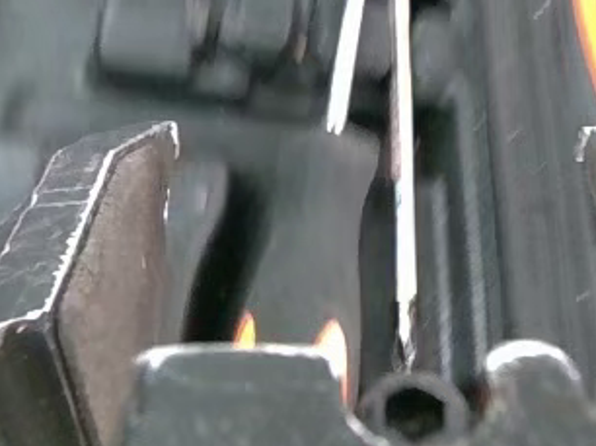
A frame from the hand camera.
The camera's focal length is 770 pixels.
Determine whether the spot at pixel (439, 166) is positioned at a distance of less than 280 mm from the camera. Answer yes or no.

yes

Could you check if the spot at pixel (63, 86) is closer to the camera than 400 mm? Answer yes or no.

yes

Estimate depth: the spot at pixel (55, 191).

roughly 76 mm

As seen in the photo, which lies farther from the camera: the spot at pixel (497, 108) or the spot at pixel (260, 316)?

the spot at pixel (497, 108)

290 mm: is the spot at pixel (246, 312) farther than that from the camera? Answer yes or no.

no

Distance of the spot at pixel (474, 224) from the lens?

roughly 161 mm

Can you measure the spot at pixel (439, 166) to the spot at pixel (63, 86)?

roughly 83 mm

